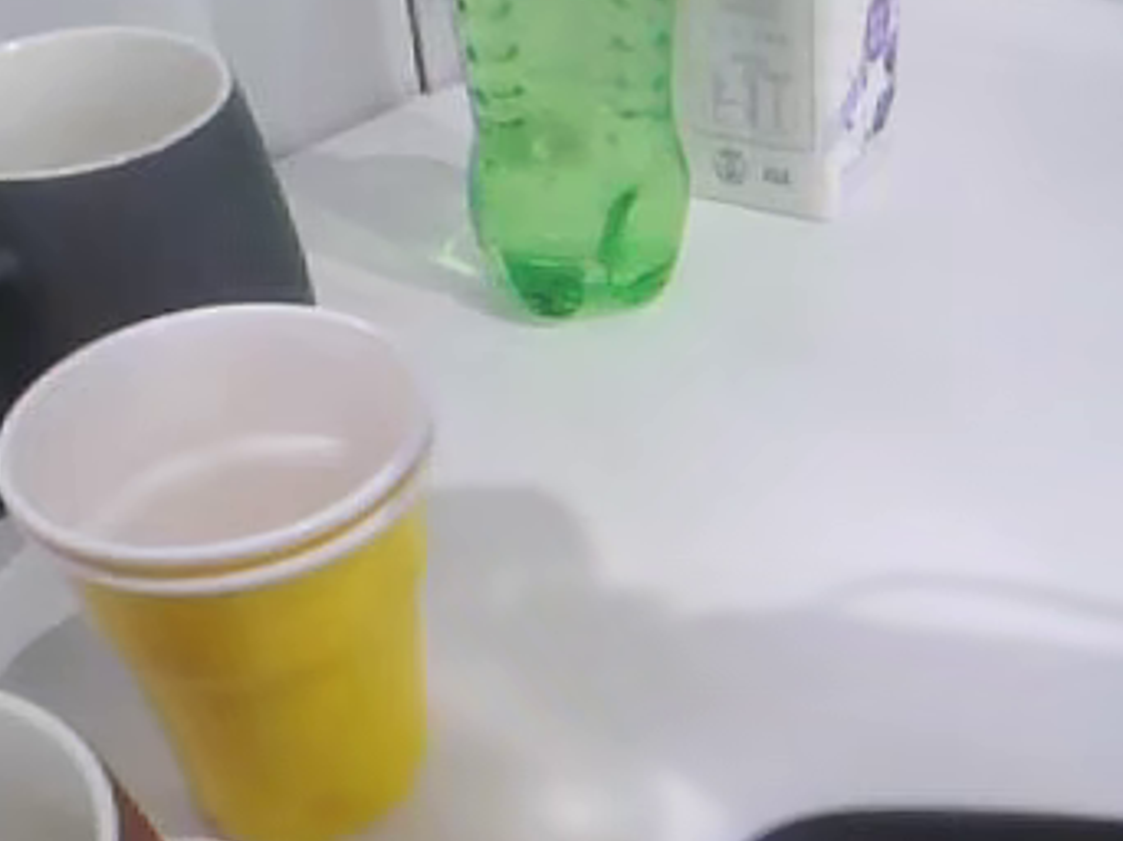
Input: In the real world, how wide is the cup at [218, 464]? I need it in inches.
Output: 2.4
Input: What is the maximum extent of the cup at [218, 464]? I need it in inches.
Output: 3.9
Input: Work out how far the cup at [218, 464] is from the camera's viewpoint. I need it in inches.
Output: 12.1
Input: For this image, determine the depth of the dark grey mug at [87, 215]. I need it in inches.
Output: 14.2
